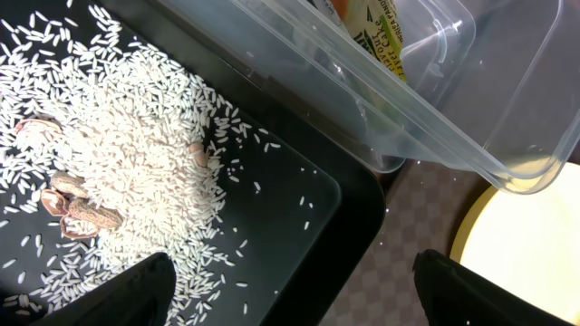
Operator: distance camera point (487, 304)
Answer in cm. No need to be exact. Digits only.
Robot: 6
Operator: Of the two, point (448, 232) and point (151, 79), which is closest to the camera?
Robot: point (151, 79)
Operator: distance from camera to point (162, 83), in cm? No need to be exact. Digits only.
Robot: 17
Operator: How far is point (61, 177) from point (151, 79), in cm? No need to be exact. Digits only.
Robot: 7
